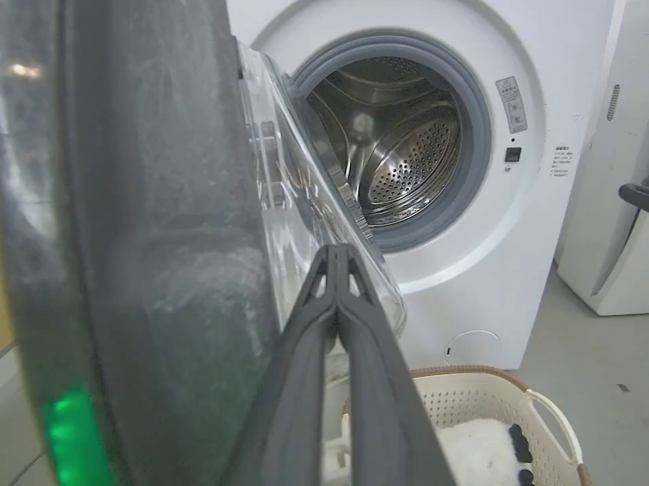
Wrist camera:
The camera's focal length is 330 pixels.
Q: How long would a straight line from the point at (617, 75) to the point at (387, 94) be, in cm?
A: approx. 52.4 cm
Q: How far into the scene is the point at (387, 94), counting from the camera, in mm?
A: approx. 796 mm
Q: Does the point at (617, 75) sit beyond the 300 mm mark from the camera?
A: yes
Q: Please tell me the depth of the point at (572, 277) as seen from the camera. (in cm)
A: approx. 90.6 cm
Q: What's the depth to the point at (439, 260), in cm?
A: approx. 57.3 cm
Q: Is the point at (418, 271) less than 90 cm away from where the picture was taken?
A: yes
